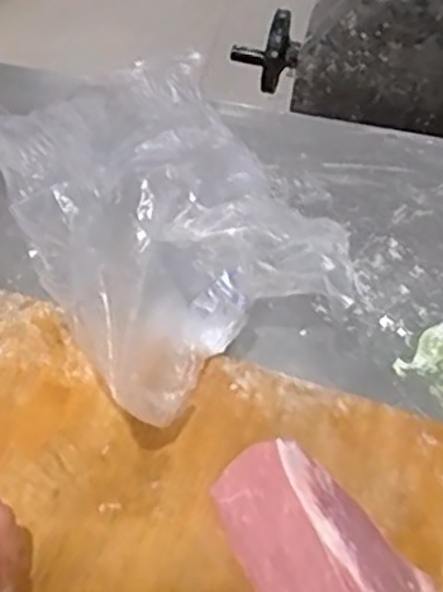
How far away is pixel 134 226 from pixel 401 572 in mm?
234

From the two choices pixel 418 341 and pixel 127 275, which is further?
pixel 418 341

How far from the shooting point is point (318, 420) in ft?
1.668

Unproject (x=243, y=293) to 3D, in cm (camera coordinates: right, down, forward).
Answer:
(1.5, -0.2, 52.3)

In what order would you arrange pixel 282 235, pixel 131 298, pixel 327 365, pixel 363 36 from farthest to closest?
pixel 363 36, pixel 327 365, pixel 282 235, pixel 131 298

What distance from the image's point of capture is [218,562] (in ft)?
1.486

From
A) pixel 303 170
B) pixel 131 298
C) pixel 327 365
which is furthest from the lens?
pixel 303 170

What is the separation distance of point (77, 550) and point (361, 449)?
18.0cm

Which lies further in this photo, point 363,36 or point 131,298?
point 363,36

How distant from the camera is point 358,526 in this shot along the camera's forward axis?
437 mm

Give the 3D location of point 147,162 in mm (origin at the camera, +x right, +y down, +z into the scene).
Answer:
(-44, -80, 459)

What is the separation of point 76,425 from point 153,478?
0.060 m

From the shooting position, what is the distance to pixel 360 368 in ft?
1.838

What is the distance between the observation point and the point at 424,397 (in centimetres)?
54.8

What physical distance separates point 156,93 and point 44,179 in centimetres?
15.2

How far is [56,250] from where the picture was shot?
1.584ft

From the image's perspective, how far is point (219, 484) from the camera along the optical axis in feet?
1.519

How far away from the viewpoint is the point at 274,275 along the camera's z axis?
1.683 ft

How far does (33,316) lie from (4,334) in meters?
0.023

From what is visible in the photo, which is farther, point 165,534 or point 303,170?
point 303,170

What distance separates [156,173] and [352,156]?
11.23 inches

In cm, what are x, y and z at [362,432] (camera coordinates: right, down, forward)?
(8.9, 8.5, 50.5)

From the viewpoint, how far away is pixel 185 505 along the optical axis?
469 mm
